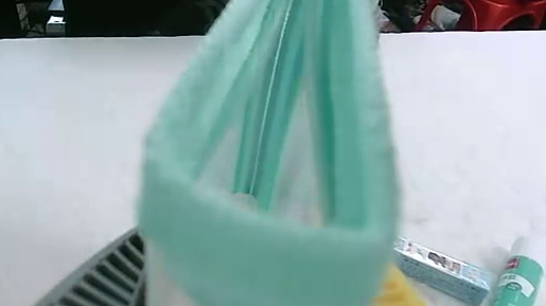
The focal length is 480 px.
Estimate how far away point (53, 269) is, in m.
0.28
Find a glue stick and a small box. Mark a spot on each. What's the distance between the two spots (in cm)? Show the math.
Glue stick: at (513, 295), depth ≈ 26.2 cm
Small box: at (440, 268), depth ≈ 27.6 cm
Gap in the image plane ≈ 3.6 cm
Depth gap = 27.6 - 26.2 = 1.4 cm
Total distance = √(gap in the image plane² + depth gap²) = √(3.6² + 1.4²) = 3.9 cm
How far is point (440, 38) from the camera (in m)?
0.52
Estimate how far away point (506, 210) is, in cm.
33.5
